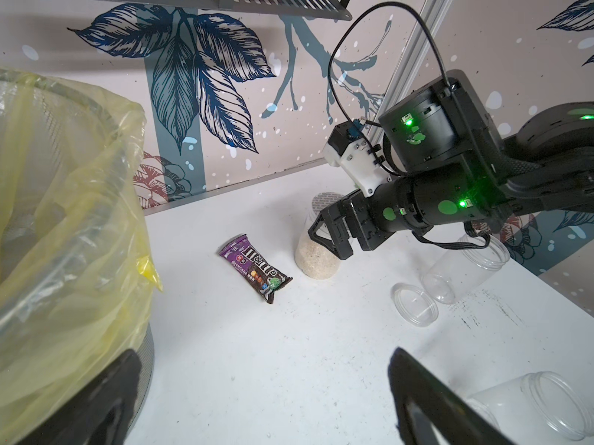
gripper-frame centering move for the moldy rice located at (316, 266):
Right by 91 millimetres and down by 167 millimetres
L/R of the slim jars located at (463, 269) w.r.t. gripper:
Right
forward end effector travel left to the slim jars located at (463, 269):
253 millimetres
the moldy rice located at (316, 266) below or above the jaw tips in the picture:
Above
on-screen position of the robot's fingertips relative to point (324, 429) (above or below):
Above
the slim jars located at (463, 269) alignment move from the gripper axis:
Right by 317 millimetres and down by 158 millimetres
